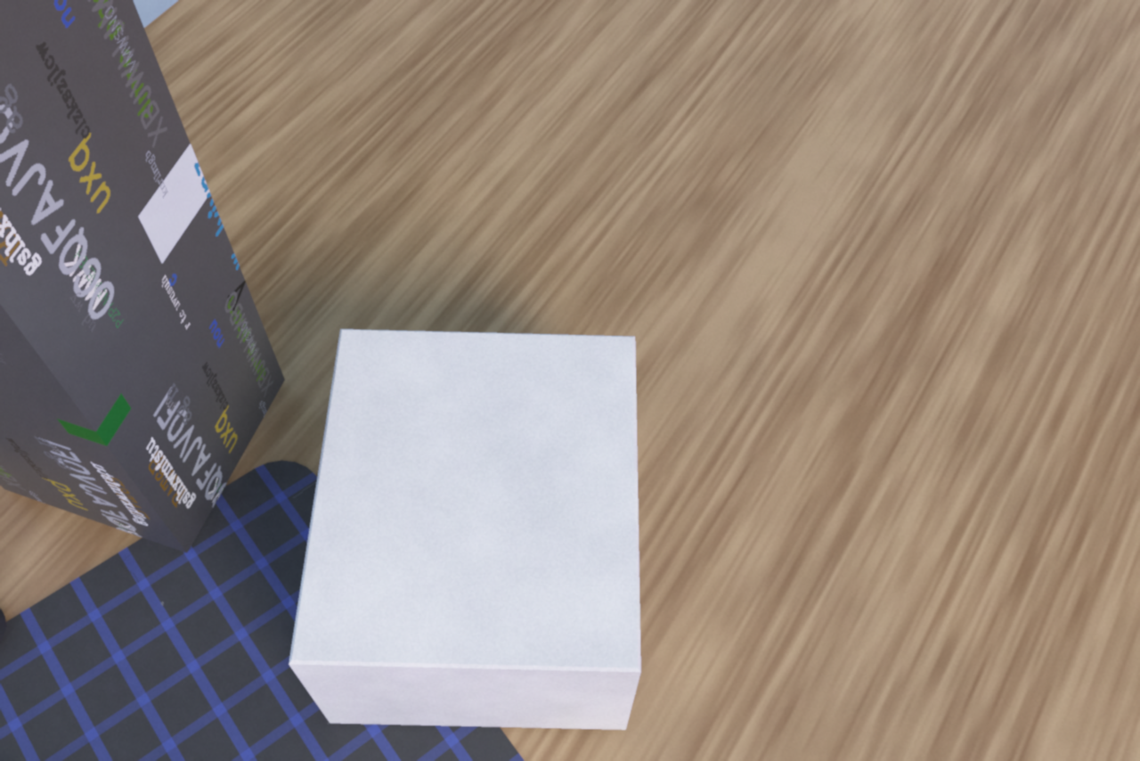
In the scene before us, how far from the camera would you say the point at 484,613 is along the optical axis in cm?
28.5

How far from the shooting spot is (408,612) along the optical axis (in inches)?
11.21

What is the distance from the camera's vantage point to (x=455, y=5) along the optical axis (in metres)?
0.502

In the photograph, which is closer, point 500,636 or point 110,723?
point 500,636

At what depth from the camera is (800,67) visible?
19.12 inches

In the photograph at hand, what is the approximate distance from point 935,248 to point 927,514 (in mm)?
119

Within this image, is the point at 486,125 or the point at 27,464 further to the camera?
the point at 486,125

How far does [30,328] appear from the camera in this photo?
0.248 m

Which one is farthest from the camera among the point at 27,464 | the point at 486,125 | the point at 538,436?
the point at 486,125

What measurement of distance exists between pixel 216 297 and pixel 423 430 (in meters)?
0.078

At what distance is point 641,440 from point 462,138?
16.2cm

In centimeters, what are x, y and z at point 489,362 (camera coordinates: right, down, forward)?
(-2.4, -0.6, 32.6)

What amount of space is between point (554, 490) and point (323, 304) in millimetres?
154

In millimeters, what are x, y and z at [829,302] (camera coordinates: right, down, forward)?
(101, -30, 418)

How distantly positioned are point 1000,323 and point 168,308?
300mm

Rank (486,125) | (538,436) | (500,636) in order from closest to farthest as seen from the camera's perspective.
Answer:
(500,636)
(538,436)
(486,125)

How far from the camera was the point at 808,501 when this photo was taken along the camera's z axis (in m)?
0.374

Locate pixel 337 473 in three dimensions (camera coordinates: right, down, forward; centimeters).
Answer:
(-6.6, 2.6, 30.5)

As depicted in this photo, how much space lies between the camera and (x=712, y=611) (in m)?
0.353

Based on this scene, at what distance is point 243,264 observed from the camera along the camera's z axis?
1.387 ft

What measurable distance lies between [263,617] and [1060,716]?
0.255 meters

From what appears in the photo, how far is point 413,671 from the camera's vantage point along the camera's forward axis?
281 millimetres
